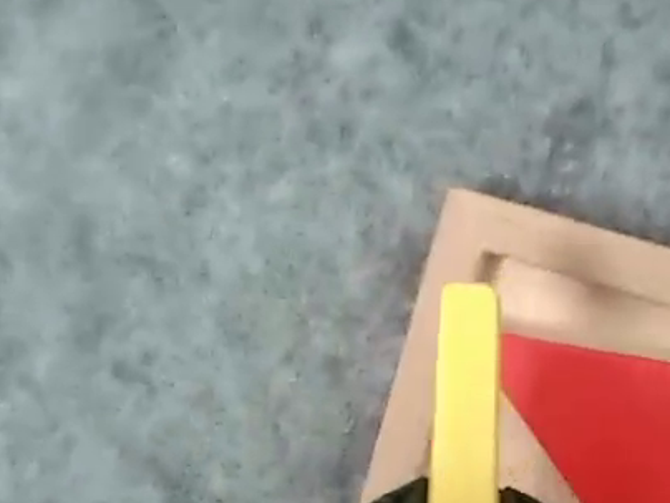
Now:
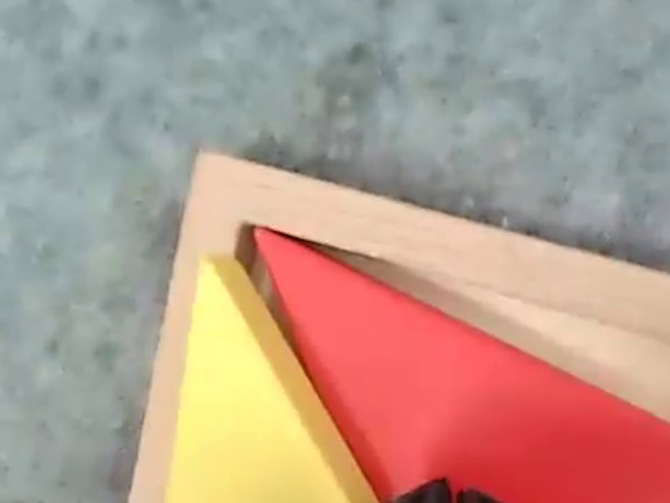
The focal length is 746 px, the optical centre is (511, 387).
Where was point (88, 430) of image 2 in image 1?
[316, 432]
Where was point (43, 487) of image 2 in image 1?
[271, 481]
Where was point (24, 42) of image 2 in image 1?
[284, 91]
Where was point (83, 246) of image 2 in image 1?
[325, 270]
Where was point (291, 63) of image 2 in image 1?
[520, 115]
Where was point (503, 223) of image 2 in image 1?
out of view
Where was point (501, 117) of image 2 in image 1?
out of view
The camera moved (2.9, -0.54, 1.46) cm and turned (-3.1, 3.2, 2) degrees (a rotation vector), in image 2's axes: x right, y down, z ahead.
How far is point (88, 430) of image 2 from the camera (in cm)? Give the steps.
Same point in image 1: (316, 432)
Lens distortion: small
Without the rotation = (316, 432) rotated by (3.1, -3.2, -2) degrees = (272, 400)
Disparity in x = 272 − 88 = 184 px
Pixels from centre = 272 − 511 = -239 px
Depth = (focal length × move right − pixels from centre × move ahead) / disparity = (746 × 2.9 − (-239) × 1.46) / 184 = (2163.4 − (-348.94)) / 184 = 2512.34 / 184 = 13.7 cm
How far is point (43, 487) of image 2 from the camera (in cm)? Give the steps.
Same point in image 1: (271, 481)
Lens distortion: small
Without the rotation = (271, 481) rotated by (3.1, -3.2, -2) degrees = (228, 451)
Disparity in x = 228 − 43 = 185 px
Pixels from centre = 228 − 511 = -283 px
Depth = (focal length × move right − pixels from centre × move ahead) / disparity = (746 × 2.9 − (-283) × 1.46) / 185 = (2163.4 − (-413.18)) / 185 = 2576.58 / 185 = 13.9 cm
